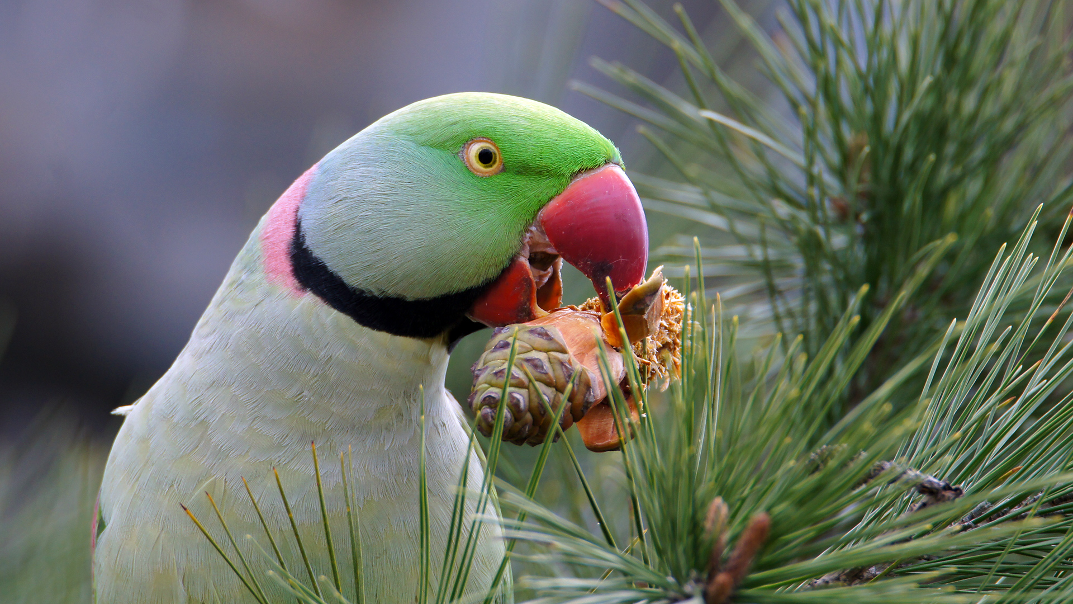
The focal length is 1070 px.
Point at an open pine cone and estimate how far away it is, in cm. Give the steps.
Pixel: (577, 366)
Edges: (475, 413), (682, 314)
Apparent size = √((682 - 475)² + (413 - 314)²) = 229 px
Actual size ≈ 4.1 cm
Depth = focal length · actual size / apparent size = 1070 · 4.1 / 229 = 19.2 cm
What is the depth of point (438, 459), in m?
0.24
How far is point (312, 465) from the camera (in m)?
0.22
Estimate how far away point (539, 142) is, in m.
0.22
